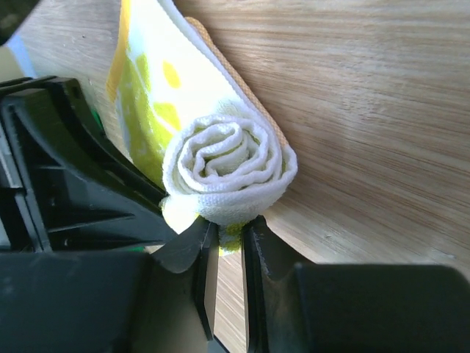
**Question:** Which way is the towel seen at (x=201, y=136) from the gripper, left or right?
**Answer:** left

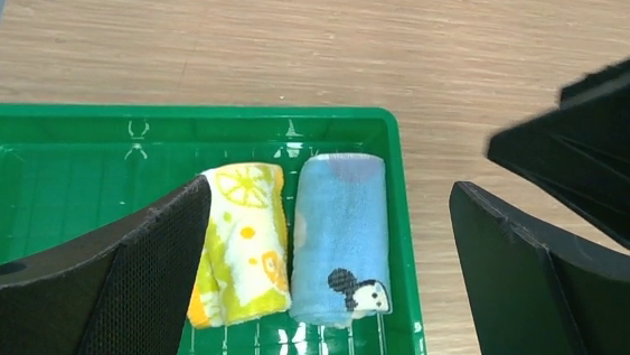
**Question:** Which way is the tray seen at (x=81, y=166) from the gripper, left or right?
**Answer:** left

